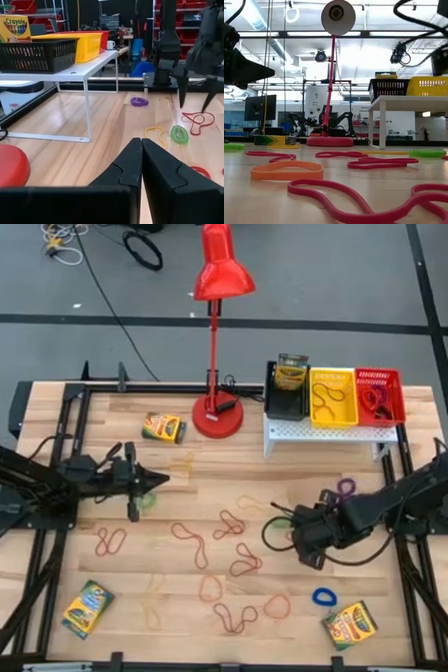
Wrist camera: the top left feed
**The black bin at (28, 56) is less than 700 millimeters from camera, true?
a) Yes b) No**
a

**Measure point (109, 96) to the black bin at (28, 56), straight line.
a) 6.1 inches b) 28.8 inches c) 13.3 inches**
c

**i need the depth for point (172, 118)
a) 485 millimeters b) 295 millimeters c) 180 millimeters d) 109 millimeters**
a

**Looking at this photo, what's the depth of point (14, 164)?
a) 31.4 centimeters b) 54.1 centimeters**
a

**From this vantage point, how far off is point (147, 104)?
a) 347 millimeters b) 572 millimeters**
b

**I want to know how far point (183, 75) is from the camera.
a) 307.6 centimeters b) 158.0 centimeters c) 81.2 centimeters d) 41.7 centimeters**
d

